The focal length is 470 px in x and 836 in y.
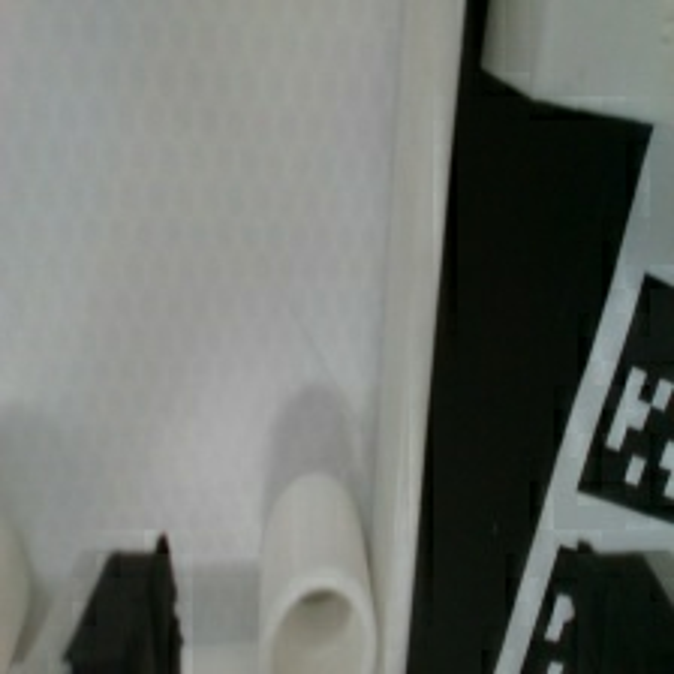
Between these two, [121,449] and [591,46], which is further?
[121,449]

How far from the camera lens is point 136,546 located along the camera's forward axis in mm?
149

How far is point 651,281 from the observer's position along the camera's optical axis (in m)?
0.158

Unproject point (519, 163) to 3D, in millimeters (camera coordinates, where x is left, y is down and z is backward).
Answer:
(-53, -28, -142)

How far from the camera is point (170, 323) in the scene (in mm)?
134

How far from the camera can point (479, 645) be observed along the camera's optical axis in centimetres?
18.4

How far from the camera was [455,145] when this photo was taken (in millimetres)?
138

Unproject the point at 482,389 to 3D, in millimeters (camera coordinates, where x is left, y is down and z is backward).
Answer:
(-47, 11, -158)

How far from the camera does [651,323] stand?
16.1 centimetres

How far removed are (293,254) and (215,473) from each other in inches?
1.84

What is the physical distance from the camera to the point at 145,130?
12.2 cm

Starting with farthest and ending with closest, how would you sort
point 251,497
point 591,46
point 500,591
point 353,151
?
point 500,591
point 251,497
point 353,151
point 591,46

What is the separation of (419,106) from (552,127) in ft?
0.157

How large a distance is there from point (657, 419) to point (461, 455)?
7.3 cm

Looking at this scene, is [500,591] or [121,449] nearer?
[121,449]

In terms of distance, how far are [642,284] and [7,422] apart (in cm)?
19.6

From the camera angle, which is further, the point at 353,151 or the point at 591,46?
the point at 353,151

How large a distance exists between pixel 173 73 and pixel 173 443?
60 millimetres

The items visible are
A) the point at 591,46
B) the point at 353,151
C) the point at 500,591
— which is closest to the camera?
the point at 591,46

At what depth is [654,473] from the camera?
17.6 cm

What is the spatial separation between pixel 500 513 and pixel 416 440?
0.206ft

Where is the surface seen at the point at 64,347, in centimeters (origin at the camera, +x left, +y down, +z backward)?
(7.6, 0.2, -13.2)

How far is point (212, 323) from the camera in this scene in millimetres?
136
